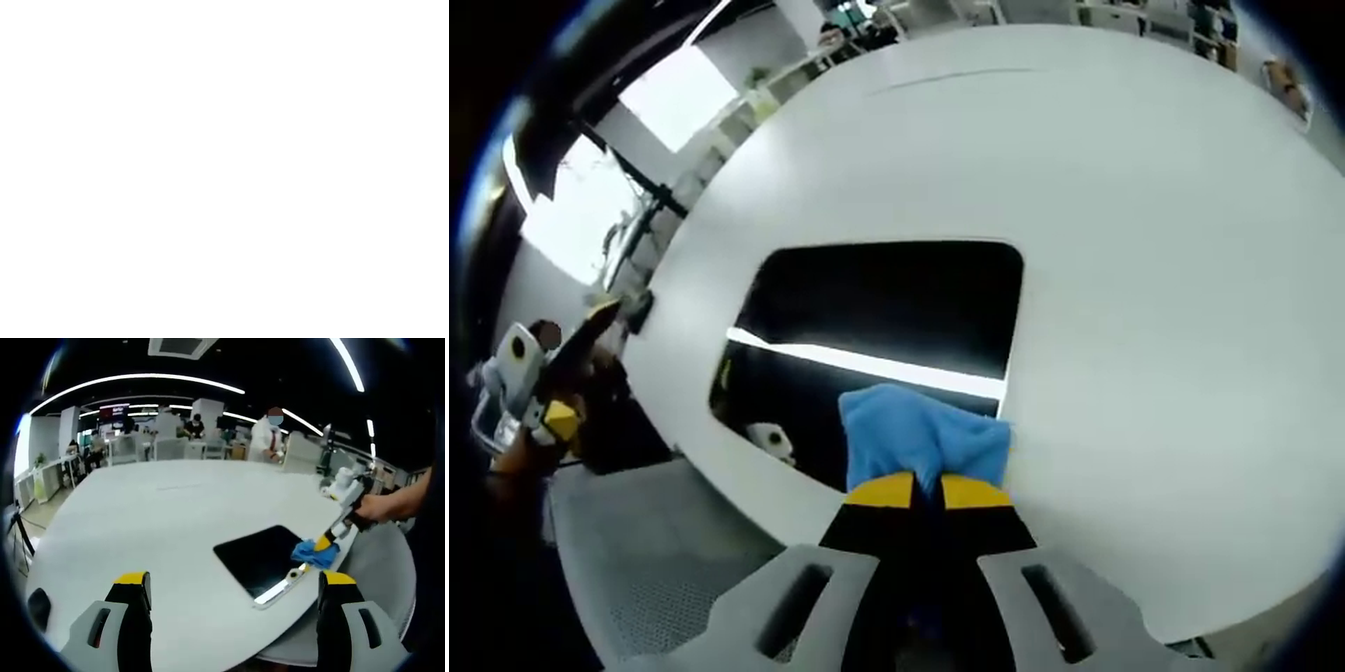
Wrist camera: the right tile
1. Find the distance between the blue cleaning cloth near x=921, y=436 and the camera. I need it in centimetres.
about 12 cm
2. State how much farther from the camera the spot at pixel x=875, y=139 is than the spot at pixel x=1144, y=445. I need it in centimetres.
about 18 cm
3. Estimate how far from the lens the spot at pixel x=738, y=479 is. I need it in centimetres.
about 18 cm
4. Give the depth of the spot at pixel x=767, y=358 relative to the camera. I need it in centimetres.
about 20 cm
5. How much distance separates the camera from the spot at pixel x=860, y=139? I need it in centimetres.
about 30 cm
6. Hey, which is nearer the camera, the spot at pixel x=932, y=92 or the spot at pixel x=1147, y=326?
the spot at pixel x=1147, y=326
